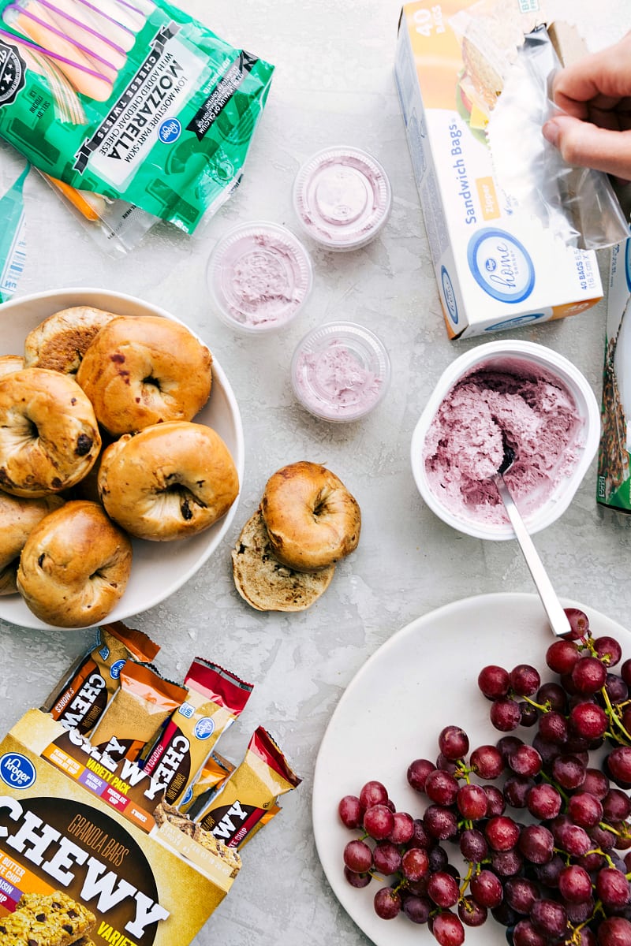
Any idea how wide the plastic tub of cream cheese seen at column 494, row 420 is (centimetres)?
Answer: about 12.3 centimetres
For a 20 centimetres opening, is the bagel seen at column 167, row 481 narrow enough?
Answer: yep
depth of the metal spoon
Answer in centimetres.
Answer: about 61.6 centimetres
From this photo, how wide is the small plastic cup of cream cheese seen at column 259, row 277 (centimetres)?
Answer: about 7.0 centimetres
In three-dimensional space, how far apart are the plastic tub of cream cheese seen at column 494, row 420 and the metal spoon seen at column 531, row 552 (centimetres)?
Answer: about 8.6 centimetres
